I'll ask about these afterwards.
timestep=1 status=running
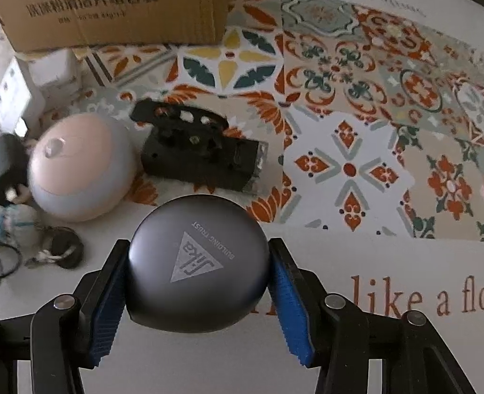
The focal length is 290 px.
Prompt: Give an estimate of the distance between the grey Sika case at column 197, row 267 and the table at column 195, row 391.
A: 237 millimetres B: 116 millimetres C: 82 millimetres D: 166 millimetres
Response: C

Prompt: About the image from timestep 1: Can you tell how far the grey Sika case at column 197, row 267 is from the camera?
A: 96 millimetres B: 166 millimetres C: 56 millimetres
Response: A

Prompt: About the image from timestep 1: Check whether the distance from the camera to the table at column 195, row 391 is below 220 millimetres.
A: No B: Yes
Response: B

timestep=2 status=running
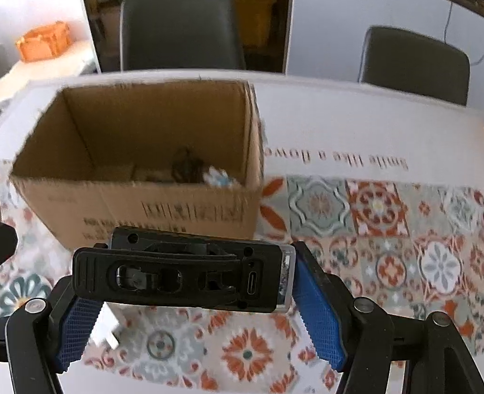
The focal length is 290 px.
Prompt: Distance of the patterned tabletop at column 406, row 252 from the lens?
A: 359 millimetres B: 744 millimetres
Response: A

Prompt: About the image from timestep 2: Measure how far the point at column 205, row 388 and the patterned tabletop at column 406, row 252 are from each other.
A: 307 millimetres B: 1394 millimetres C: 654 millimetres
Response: A

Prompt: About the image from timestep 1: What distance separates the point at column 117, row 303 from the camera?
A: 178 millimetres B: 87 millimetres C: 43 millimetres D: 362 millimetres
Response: B

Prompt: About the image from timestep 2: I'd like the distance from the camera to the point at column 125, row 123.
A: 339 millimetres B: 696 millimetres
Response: A

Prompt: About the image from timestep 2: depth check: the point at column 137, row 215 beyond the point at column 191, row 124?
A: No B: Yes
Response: A

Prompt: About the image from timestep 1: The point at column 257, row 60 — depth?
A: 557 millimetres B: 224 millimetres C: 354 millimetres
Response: B

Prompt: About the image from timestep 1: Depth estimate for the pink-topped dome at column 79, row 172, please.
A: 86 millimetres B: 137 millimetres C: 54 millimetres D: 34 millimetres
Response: B

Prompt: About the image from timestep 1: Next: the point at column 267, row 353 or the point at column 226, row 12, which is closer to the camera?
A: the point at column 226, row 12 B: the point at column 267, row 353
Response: B

